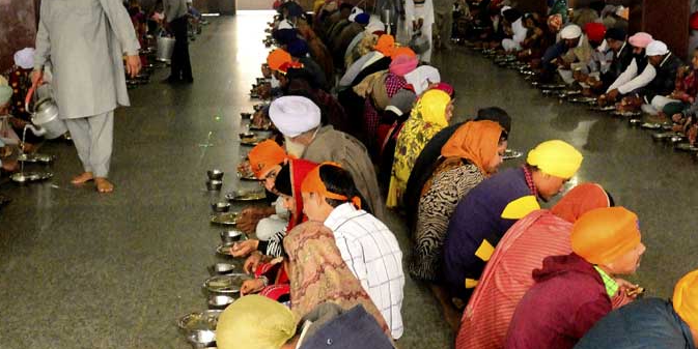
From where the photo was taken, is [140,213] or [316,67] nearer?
[140,213]

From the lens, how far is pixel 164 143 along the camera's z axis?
8.19 meters

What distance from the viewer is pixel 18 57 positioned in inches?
324

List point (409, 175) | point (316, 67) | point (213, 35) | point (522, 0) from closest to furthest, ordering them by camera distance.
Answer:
point (409, 175) < point (316, 67) < point (522, 0) < point (213, 35)

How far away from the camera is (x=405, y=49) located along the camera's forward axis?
8.14 m

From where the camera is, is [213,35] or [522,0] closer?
[522,0]

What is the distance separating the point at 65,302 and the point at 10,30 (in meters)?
5.10

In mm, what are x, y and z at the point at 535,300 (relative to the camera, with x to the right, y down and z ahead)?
(542, 368, 3135)

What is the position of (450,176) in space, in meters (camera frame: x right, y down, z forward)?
(0.44, 0.01, 4.65)

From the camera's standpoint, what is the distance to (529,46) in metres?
13.3

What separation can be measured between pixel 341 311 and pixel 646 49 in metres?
7.29

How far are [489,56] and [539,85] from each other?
3.52m

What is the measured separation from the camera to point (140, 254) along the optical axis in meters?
5.22

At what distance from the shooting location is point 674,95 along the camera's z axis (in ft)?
28.8

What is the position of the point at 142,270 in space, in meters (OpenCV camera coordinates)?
(-0.96, 0.45, 4.96)

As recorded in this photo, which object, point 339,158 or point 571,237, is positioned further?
point 339,158

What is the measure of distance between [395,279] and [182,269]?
1641 mm

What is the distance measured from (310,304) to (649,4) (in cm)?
829

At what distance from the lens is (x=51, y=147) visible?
25.8 ft

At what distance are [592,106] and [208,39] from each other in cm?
997

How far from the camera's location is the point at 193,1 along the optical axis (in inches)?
964

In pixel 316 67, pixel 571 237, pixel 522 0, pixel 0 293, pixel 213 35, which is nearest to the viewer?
pixel 571 237

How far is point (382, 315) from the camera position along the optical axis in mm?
3482
